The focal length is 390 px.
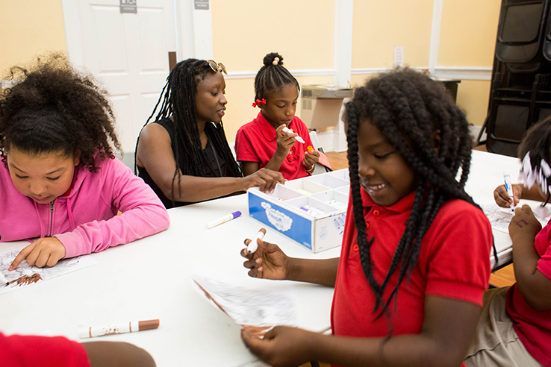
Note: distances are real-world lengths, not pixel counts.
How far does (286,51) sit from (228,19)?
812 mm

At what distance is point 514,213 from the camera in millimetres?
1237

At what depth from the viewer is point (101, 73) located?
11.2ft

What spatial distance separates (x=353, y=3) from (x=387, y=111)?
4.70 metres

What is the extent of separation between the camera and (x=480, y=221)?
2.05 feet

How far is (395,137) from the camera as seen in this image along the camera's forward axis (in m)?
0.65

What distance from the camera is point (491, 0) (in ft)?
16.0

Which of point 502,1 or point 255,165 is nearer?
point 255,165

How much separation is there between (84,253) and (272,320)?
2.03 ft

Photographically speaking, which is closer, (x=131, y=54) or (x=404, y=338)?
(x=404, y=338)

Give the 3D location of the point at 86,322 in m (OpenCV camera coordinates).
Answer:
(-0.38, 0.28, 0.80)

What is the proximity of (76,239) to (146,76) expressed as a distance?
2910 millimetres

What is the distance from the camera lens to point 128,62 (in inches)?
140

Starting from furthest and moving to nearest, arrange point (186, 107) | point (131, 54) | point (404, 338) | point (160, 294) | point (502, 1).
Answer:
1. point (502, 1)
2. point (131, 54)
3. point (186, 107)
4. point (160, 294)
5. point (404, 338)

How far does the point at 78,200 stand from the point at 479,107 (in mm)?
5480

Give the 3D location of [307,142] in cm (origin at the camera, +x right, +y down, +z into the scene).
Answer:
(17, -22, 209)

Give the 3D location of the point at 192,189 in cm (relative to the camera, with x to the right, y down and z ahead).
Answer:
(-32, 2, 153)

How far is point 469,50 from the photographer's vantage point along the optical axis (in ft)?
17.4

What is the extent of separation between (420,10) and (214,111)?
4.82m

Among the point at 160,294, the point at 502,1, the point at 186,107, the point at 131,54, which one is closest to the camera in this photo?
the point at 160,294

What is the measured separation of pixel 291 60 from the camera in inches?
179

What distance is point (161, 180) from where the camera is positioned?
1.57m

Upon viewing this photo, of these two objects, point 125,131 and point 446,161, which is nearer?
point 446,161
